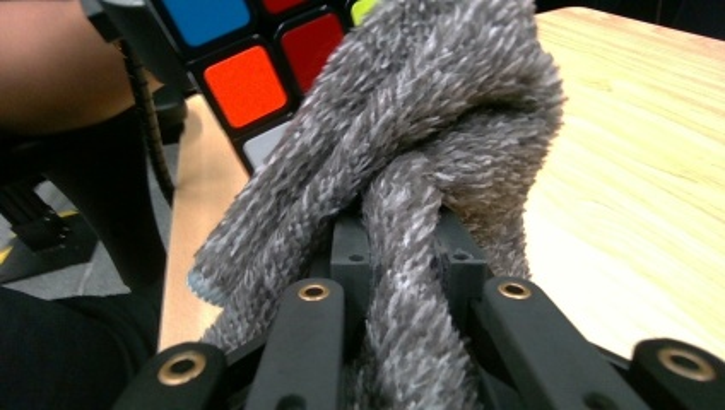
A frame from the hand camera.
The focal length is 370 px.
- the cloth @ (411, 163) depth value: 87 mm
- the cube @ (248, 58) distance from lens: 133 mm
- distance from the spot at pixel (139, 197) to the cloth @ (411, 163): 414 mm
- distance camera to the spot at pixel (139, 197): 411 mm
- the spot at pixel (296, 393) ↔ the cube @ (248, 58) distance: 119 mm
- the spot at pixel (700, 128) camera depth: 292 mm
